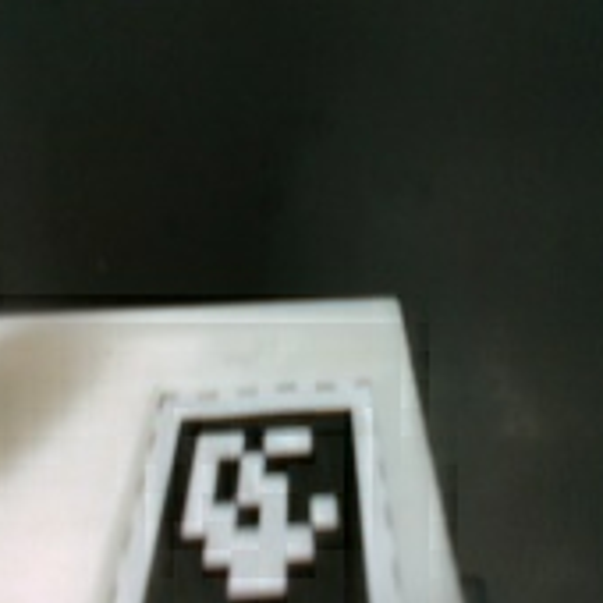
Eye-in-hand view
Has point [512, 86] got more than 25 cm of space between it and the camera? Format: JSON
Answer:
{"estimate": false}
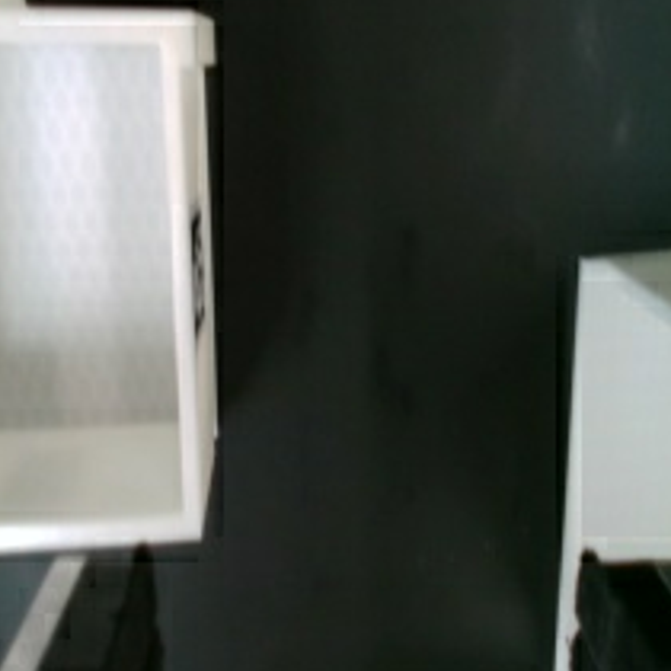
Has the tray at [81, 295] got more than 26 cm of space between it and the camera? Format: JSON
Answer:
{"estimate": false}
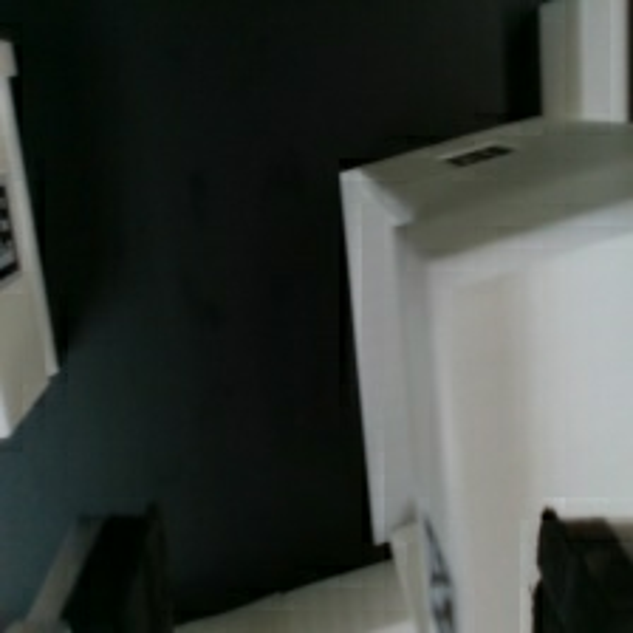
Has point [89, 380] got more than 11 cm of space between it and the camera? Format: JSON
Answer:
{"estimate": true}
